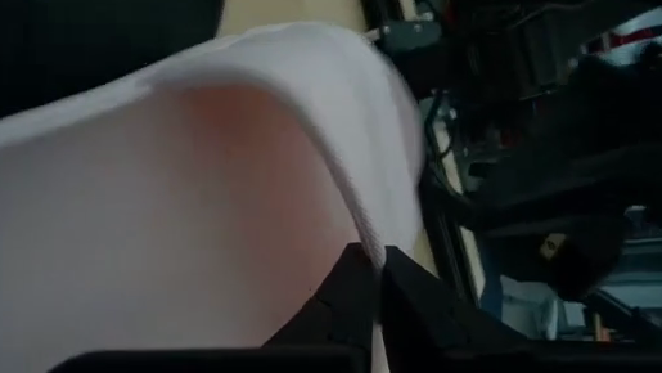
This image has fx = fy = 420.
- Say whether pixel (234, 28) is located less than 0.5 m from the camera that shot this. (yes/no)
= yes
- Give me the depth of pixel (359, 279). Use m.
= 0.082
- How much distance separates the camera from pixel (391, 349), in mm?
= 84
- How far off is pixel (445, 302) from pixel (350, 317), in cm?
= 1.7
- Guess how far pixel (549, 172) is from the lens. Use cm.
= 16.9
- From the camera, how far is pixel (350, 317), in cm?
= 6.7
